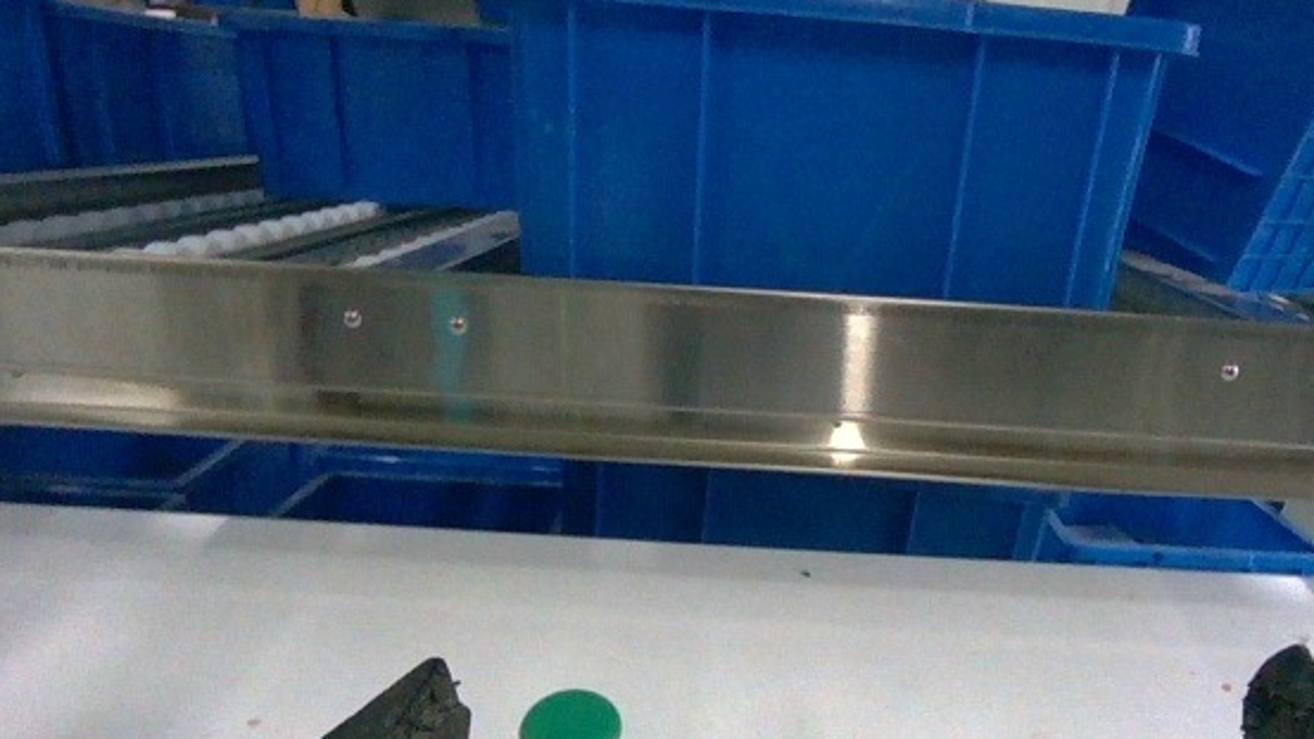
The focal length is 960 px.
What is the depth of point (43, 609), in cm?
51.2
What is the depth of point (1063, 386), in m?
0.497
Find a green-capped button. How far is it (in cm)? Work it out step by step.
Location: (571, 730)
Opposite edges: (521, 729), (621, 729)
Apparent span = 621 - 521 = 100 px
Actual span ~ 3.7 cm
Distance from the camera = focal length * actual span / apparent span = 960 * 3.7 / 100 = 35.5 cm
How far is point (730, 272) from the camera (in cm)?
50.7
